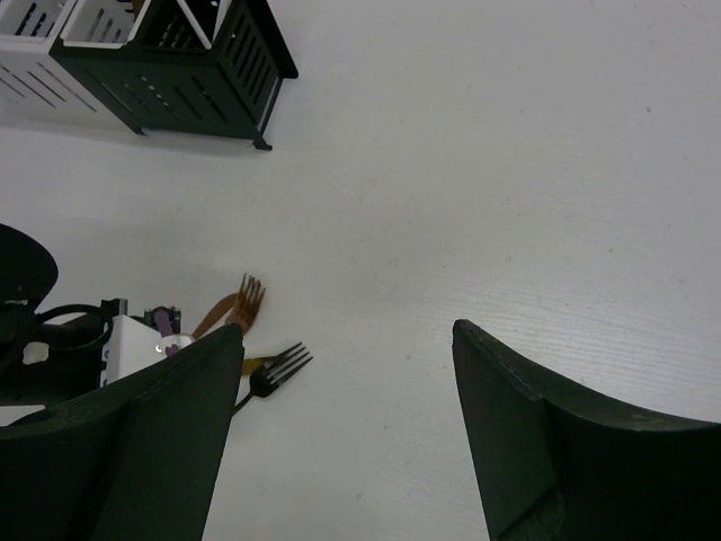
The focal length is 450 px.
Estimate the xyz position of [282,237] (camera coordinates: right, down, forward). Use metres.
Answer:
(-0.083, -0.038, 0.460)

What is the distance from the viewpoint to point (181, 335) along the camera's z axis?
11.55 inches

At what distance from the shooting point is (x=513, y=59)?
0.477 m

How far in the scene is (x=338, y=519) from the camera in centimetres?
36.7

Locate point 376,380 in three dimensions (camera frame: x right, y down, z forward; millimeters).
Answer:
(12, 95, 397)

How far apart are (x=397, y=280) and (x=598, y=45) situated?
1.082 ft

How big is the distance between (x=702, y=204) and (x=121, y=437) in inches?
18.75

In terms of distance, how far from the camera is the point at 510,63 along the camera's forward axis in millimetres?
476

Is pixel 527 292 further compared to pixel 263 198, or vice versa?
pixel 263 198

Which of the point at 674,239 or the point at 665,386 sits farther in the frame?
the point at 674,239

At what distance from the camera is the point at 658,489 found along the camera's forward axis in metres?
0.050

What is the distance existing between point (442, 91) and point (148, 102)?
31.2 centimetres

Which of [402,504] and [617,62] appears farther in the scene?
[617,62]

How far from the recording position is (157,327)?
288 mm

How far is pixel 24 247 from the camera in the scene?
0.249 metres

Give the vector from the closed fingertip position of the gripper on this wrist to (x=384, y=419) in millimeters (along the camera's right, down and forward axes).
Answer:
(24, 107, 236)

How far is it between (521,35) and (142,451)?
544 millimetres

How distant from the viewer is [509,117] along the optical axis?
45.5 centimetres

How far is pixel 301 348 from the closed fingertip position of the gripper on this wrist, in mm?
278

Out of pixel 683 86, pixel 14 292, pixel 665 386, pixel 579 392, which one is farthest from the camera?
pixel 683 86

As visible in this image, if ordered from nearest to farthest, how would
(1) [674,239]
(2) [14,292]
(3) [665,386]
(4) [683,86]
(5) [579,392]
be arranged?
1. (5) [579,392]
2. (2) [14,292]
3. (3) [665,386]
4. (1) [674,239]
5. (4) [683,86]

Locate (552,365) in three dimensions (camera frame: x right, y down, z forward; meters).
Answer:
(0.160, 0.078, 0.373)

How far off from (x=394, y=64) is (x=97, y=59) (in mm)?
302

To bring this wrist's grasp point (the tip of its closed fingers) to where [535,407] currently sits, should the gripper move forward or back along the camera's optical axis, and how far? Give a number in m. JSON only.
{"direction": "back", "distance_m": 0.071}

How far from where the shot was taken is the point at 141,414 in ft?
0.266

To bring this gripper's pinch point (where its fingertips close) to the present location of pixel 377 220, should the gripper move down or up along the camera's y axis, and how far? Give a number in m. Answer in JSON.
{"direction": "up", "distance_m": 0.072}

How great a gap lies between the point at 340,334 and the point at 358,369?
0.120 feet
